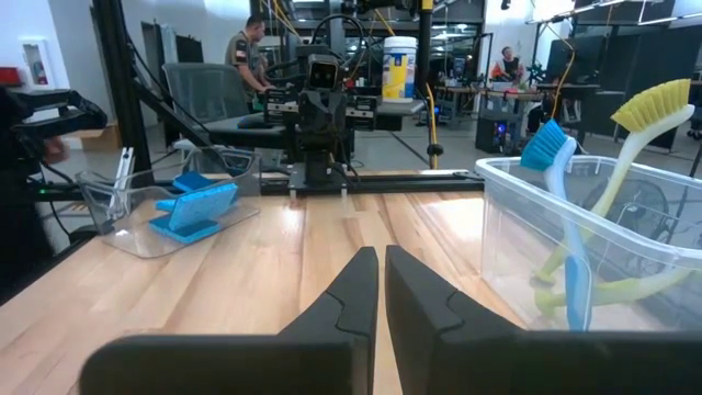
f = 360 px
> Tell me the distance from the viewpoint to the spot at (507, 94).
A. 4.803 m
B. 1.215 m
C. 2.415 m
A
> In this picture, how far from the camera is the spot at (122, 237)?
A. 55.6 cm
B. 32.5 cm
A
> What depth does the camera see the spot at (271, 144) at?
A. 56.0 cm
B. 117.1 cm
B
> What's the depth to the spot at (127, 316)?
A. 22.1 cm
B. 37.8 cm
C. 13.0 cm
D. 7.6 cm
B
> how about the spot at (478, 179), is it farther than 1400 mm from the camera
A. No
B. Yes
A
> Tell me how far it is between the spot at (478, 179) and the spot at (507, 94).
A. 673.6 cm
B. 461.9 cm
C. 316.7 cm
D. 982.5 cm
B
